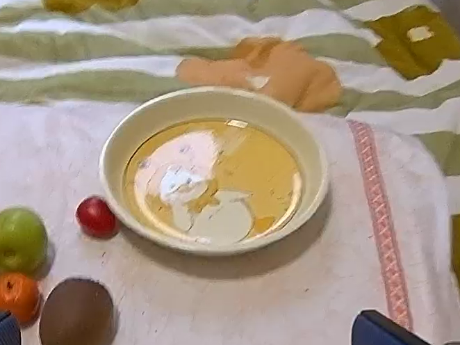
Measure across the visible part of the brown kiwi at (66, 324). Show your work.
Physical size ≈ 5.5 cm
Edge pixels: (39, 324), (116, 324)
Size in pixels = 116 - 39 = 77 px
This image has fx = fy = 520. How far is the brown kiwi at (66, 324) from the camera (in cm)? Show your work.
Distance from the camera = focal length * physical size / size in pixels = 520 * 5.5 / 77 = 37.1 cm
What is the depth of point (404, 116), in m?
0.775
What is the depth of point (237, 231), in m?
0.428
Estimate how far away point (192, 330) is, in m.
0.376
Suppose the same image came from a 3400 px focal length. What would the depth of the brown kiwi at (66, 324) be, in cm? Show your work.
Distance from the camera = focal length * physical size / size in pixels = 3400 * 5.5 / 77 = 242.9 cm
